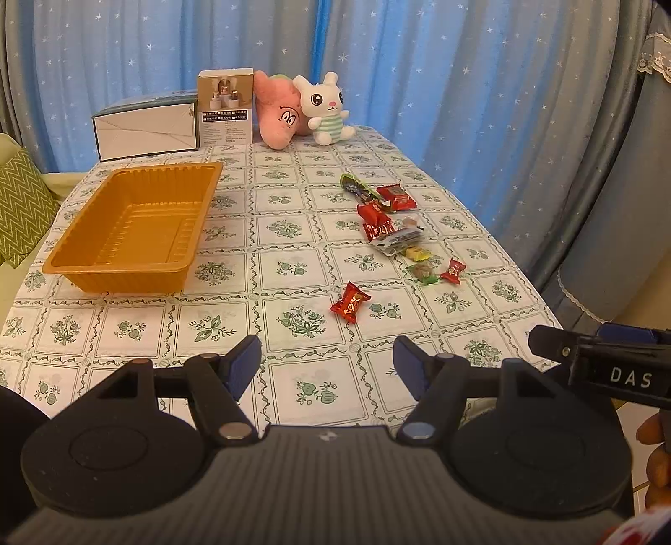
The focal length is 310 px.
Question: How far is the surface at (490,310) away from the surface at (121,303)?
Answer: I'd say 486 mm.

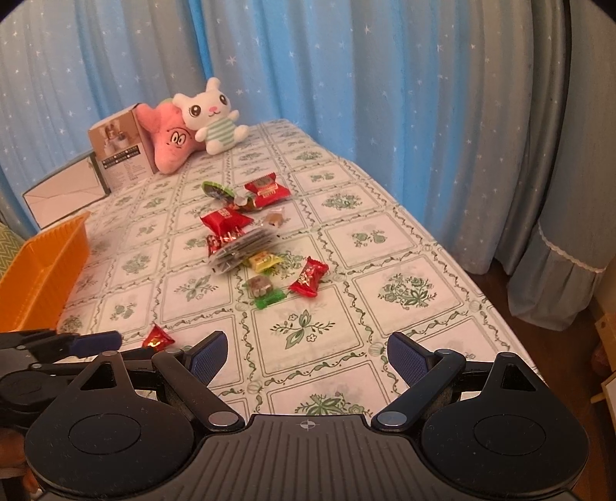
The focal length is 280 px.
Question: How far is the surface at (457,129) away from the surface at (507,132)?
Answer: I'd say 195 mm.

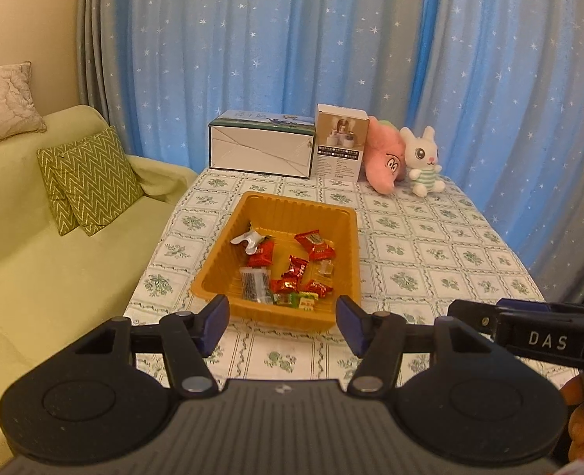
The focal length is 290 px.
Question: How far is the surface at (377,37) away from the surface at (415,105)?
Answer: I'd say 260 mm.

